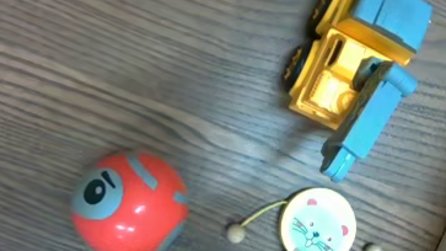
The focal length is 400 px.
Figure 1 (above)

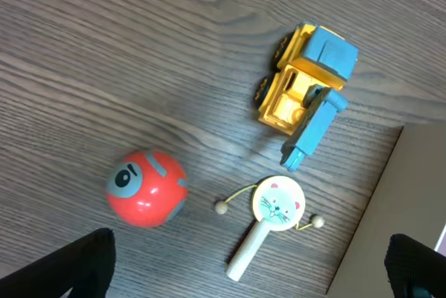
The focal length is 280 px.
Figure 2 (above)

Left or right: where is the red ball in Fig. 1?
left

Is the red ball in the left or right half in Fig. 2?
left

